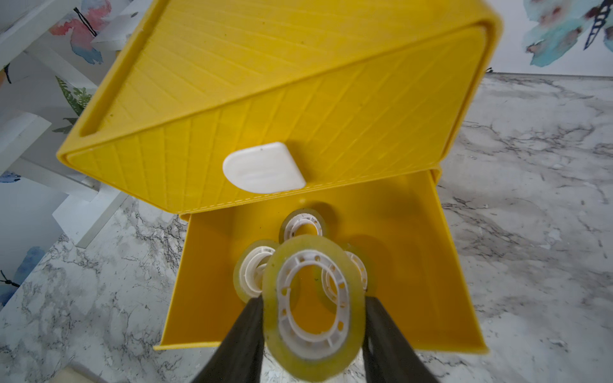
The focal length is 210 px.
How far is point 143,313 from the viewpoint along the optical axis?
0.305m

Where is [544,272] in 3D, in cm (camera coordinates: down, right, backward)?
(7.3, 22.5, -20.4)

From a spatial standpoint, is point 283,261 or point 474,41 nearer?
point 474,41

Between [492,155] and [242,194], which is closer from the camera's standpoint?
[242,194]

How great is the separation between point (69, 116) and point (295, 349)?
1.900 ft

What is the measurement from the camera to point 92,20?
456 mm

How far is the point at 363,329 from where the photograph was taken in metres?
0.084

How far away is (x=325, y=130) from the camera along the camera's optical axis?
93mm

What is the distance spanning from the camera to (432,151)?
4.26 inches

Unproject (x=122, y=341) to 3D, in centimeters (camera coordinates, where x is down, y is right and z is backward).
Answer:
(19.6, -25.7, -29.6)

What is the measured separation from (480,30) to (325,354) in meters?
0.114

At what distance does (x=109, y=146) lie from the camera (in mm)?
96

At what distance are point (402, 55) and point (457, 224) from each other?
0.234 m

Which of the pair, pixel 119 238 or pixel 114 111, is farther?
pixel 119 238

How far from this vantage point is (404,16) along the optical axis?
0.075m

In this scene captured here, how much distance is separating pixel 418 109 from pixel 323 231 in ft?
0.398

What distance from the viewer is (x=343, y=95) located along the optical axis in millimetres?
79

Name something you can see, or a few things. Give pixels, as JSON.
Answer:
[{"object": "yellow-green tape ring", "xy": [311, 366]}]
